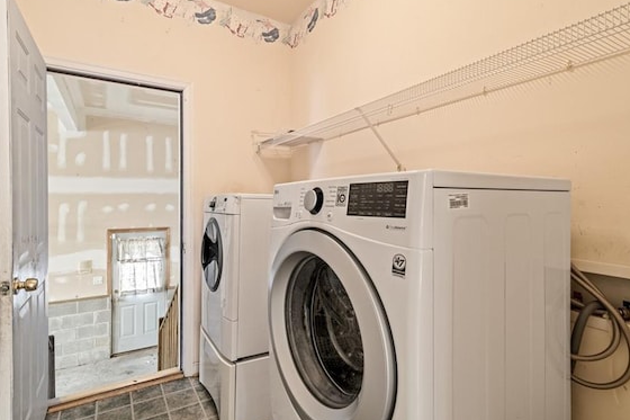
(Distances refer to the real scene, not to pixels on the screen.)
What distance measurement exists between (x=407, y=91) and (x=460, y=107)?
23 centimetres

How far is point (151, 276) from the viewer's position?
4275 mm

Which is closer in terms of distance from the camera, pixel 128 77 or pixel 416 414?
pixel 416 414

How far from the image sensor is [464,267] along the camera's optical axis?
2.35 feet

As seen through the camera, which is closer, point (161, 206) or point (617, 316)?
point (617, 316)

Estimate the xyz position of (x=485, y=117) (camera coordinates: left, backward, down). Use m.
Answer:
(-0.67, -1.29, -0.36)

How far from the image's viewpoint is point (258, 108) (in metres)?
2.49

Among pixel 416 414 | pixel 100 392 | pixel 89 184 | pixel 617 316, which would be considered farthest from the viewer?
pixel 89 184

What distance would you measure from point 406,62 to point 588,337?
1.31m

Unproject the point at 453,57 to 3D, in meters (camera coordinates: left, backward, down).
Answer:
(-0.59, -1.40, -0.65)

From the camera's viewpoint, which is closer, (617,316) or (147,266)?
(617,316)

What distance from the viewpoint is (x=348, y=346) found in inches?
41.7

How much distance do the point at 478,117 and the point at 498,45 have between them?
0.26 meters

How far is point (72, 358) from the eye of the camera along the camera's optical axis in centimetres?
372

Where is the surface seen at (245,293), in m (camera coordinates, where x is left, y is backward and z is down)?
(0.35, -1.60, 0.41)

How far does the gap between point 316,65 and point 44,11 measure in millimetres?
1640

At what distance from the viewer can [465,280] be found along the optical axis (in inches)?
28.4

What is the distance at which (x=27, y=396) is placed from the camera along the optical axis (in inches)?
50.3

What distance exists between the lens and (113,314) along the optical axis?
13.2 ft

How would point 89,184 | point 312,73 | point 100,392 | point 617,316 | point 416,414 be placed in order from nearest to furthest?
point 416,414, point 617,316, point 100,392, point 312,73, point 89,184

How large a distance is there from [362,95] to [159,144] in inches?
135

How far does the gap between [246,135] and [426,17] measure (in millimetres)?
1432

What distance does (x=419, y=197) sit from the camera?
26.7 inches
